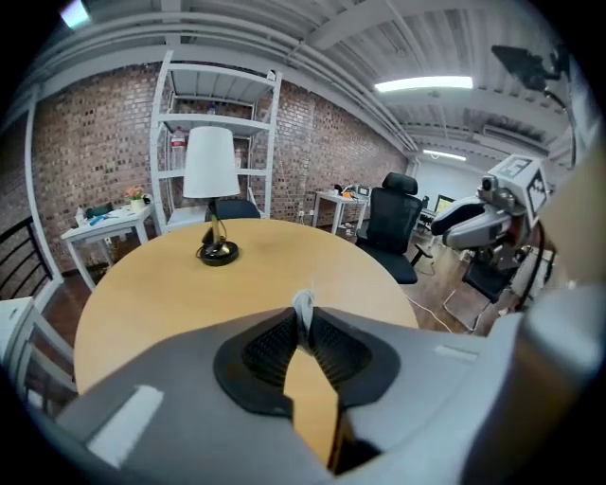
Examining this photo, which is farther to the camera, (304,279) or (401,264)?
(401,264)

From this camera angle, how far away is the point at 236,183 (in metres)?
0.37

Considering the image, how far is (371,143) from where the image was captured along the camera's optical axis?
2.91m

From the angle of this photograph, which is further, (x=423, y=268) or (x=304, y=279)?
(x=423, y=268)

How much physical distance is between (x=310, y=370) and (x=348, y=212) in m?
3.38

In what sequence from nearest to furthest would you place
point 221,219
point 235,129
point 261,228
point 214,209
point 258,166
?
point 214,209 → point 261,228 → point 221,219 → point 235,129 → point 258,166

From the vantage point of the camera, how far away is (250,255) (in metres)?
0.49

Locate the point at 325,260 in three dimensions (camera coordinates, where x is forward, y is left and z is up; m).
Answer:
(0.518, -0.081, -0.070)

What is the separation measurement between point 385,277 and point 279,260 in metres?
0.38

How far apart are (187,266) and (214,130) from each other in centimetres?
39.8

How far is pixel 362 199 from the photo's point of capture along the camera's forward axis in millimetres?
2358

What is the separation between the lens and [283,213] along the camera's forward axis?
2.31m

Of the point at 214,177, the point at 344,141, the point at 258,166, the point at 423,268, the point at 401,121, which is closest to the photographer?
the point at 214,177

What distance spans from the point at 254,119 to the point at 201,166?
178.6 cm

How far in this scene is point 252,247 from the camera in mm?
534

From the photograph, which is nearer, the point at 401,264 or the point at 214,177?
the point at 214,177

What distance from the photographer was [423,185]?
170.00 inches

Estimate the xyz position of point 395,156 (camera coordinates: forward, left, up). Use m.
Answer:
(3.820, -3.023, 2.775)

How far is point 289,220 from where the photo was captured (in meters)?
2.43

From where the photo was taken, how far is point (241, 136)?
142.6cm

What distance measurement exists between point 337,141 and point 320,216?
4.891ft

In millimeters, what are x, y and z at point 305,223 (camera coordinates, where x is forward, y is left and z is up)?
(2673, -41, 341)

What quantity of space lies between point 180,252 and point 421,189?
6.73 m
